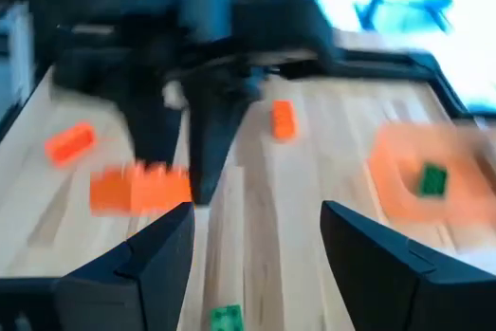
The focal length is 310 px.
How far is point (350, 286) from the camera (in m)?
0.09
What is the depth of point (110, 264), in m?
0.06
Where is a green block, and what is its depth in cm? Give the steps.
Position in the image: (225, 317)
Edge pixels: (211, 318), (242, 318)
Apparent size = 242 - 211 = 31 px
Actual size ~ 3.1 cm
Distance = focal length * actual size / apparent size = 310 * 3.1 / 31 = 31.0 cm
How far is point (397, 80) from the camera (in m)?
0.59
